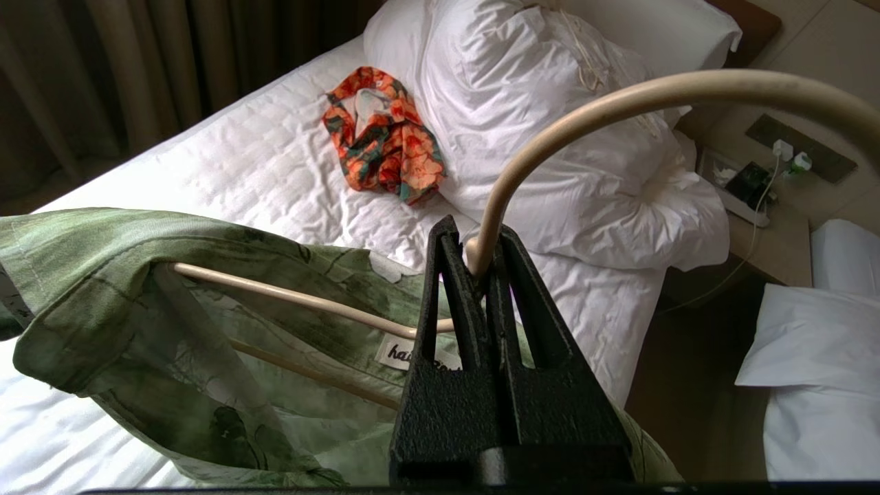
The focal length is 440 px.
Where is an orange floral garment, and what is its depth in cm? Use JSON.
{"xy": [383, 139], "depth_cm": 105.4}
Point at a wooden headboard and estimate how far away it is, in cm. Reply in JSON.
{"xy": [759, 23], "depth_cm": 126.8}
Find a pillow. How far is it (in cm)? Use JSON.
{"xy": [679, 31], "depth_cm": 124.4}
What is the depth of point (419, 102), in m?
1.149
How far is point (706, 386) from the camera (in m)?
1.807
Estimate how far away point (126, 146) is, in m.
1.786
